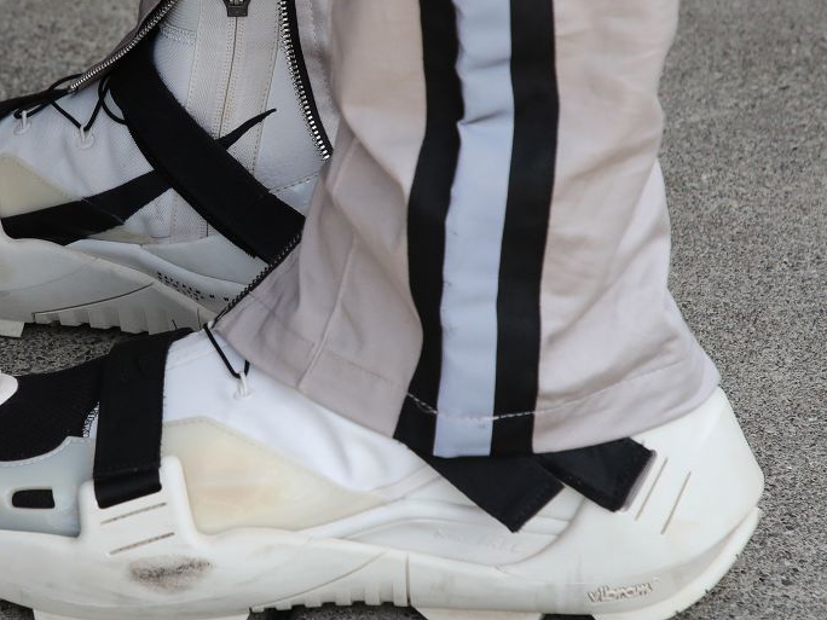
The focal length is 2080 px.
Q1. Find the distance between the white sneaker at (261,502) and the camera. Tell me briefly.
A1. Somewhere near 69.3 cm.

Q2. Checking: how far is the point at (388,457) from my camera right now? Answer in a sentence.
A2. I'd say 68.2 cm.

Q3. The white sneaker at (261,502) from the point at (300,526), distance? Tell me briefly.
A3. About 1.6 cm apart.

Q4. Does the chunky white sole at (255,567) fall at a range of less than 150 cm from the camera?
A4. yes

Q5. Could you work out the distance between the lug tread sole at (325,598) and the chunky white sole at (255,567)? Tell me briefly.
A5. Roughly 3.1 cm in a straight line.

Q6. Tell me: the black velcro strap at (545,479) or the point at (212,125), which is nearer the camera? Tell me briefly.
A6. Should be the black velcro strap at (545,479).

